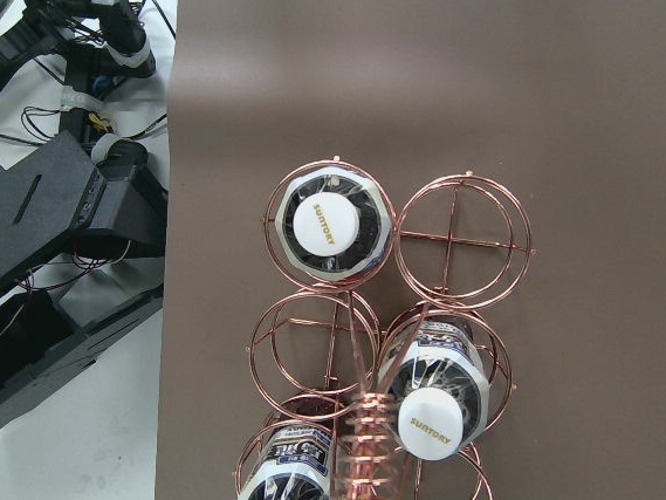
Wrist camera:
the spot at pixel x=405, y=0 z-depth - 18 inches.
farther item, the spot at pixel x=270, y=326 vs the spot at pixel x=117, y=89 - The spot at pixel x=117, y=89.
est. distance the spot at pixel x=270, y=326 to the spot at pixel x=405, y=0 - 12 inches.
